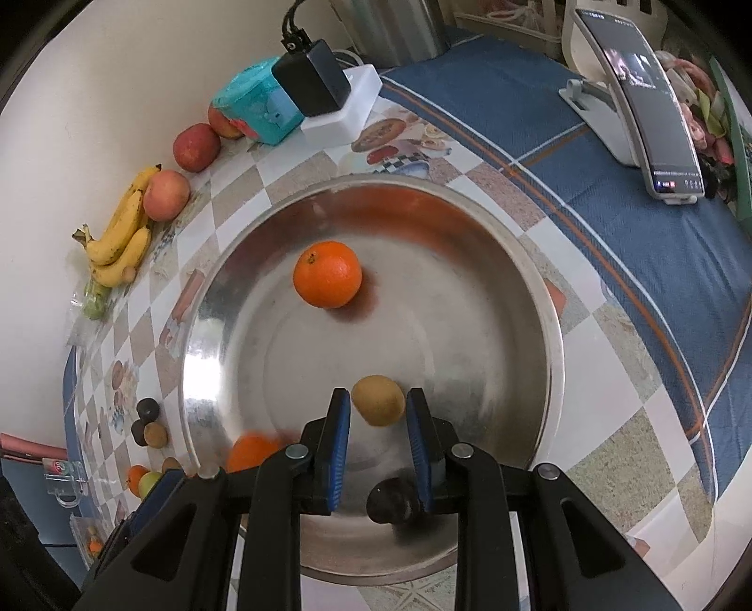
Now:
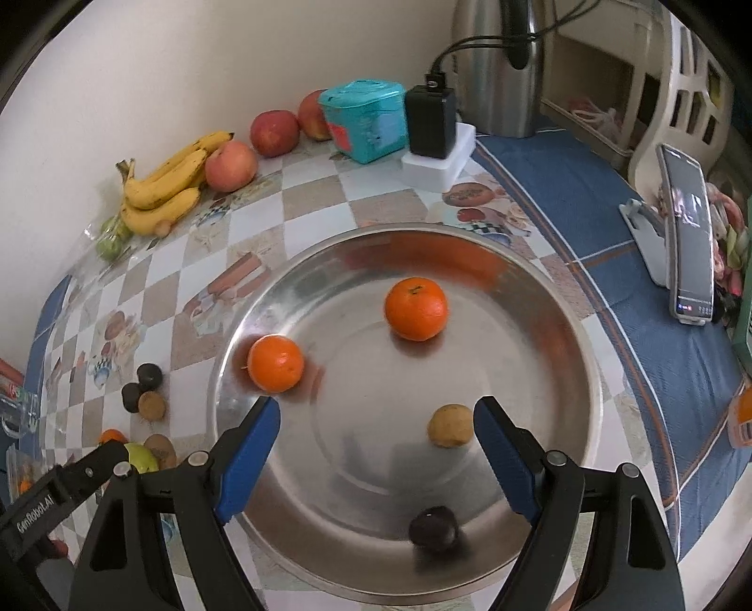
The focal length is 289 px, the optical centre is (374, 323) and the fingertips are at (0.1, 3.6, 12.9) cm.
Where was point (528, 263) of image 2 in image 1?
[440, 188]
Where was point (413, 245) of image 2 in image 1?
[315, 209]
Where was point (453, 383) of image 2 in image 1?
[387, 338]
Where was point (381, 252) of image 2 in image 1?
[290, 227]
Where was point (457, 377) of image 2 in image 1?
[390, 331]
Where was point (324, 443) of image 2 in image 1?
[281, 430]
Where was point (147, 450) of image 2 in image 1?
[160, 475]
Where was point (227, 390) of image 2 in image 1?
[192, 405]
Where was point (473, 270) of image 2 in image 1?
[385, 213]
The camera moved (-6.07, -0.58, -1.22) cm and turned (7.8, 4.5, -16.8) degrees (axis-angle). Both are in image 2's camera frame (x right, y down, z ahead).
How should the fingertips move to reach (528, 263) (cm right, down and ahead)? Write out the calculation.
Same point in image 1: (440, 188)
Lens distortion: too large to triangulate
Estimated depth ≈ 16.4 cm
Right of the camera ≈ 9.9 cm
Down from the camera ≈ -3.8 cm
Offset = (right, down, depth) - fingertips = (9.9, -3.8, 16.4) - (0.1, 3.6, 12.9) = (9.8, -7.4, 3.5) cm
Would the fingertips close on that exact spot? no
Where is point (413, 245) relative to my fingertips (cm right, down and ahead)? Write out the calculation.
Same point in image 1: (315, 209)
Lens distortion: small
Without the rotation = (315, 209) rotated by (-7.8, -4.5, 16.8) degrees = (324, 236)
Disparity in x = 324 - 413 = -89 px
Pixels from centre = 324 - 374 = -50 px
Depth = (focal length * move right - pixels from centre * move ahead) / disparity = (289 * (-6.07) - (-50) * (-1.22)) / (-89) = (-1754.23 - 61) / (-89) = -1815.23 / (-89) = 20.4 cm
Right of the camera ≈ 2.8 cm
Down from the camera ≈ -5.7 cm
Offset = (right, down, depth) - fingertips = (2.8, -5.7, 20.4) - (0.1, 3.6, 12.9) = (2.7, -9.3, 7.5) cm
Would the fingertips close on that exact spot? no
